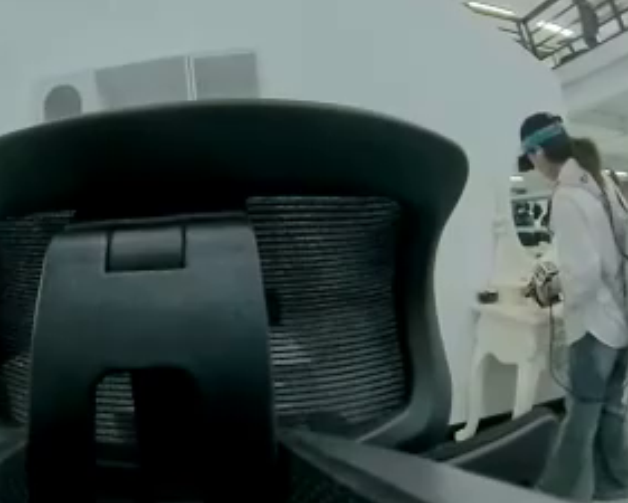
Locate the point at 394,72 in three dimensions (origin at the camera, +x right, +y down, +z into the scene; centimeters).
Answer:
(43.5, -84.7, 165.9)

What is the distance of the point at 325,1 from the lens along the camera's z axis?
5.047 ft

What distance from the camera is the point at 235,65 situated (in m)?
1.327

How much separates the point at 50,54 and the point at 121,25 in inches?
15.49

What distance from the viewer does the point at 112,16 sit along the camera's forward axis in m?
1.234

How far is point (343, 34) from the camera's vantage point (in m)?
1.556

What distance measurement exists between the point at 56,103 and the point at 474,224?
2.090 m

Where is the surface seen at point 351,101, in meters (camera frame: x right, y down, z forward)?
(0.199, -0.664, 1.556)

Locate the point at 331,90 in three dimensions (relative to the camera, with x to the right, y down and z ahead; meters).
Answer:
(0.113, -0.709, 1.519)

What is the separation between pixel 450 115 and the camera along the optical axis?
70.53 inches

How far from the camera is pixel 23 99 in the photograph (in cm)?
114.6

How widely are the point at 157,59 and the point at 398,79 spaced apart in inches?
44.58

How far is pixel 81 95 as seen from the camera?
1095mm

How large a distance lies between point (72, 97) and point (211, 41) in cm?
66.3

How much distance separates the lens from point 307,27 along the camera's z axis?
58.57 inches

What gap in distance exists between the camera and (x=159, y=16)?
1.287 metres
